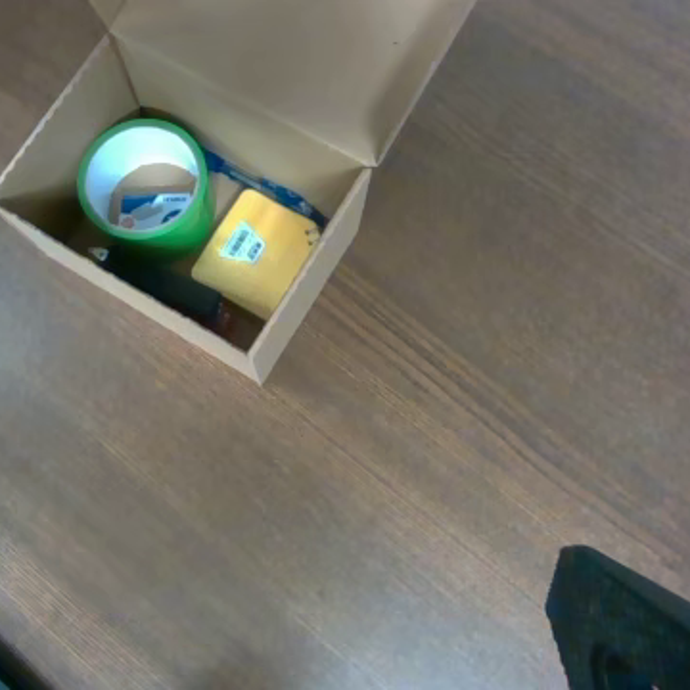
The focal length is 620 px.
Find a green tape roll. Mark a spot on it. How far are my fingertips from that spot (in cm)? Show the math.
Where the fingertips would meet: pixel (255, 572), depth ≈ 9.5 cm
Green tape roll: pixel (140, 142), depth ≈ 44.7 cm
Ahead = object depth - fingertip depth = 44.7 - 9.5 = 35.2 cm
Right of the fingertips ≈ -8.3 cm
Down from the fingertips ≈ -17.9 cm
Straight-line distance = sqrt(ahead^2 + right^2 + down^2) = sqrt(35.2^2 + (-8.3)^2 + (-17.9)^2) = 40.4 cm
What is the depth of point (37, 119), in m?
0.50
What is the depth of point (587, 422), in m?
0.42
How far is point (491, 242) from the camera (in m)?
0.45
